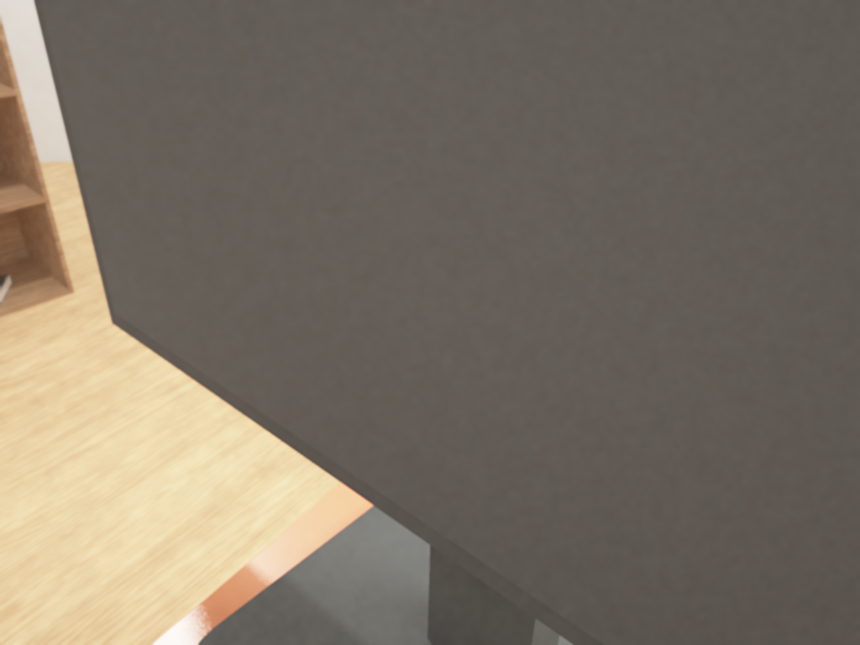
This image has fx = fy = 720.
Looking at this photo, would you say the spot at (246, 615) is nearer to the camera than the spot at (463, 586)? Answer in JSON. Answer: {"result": false}
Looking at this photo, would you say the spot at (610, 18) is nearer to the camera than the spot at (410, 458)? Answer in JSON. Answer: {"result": true}
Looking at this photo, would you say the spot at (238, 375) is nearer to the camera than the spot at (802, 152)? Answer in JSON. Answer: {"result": false}
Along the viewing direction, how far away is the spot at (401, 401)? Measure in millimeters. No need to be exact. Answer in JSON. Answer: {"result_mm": 271}
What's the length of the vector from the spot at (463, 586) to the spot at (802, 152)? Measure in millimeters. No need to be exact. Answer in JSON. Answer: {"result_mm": 228}
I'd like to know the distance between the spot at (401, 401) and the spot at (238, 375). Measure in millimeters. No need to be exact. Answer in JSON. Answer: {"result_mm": 116}
